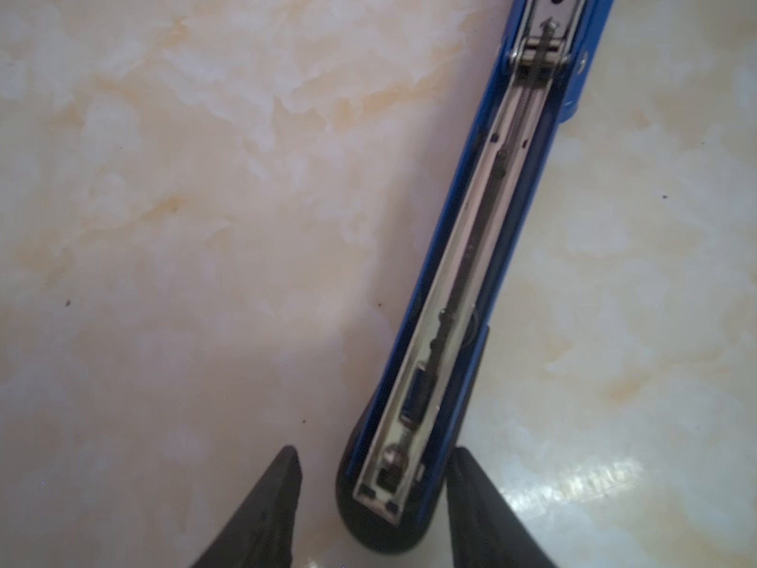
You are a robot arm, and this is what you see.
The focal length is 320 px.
[INFO] the blue stapler near 406,430 sideways distance from gripper: 1 cm to the right
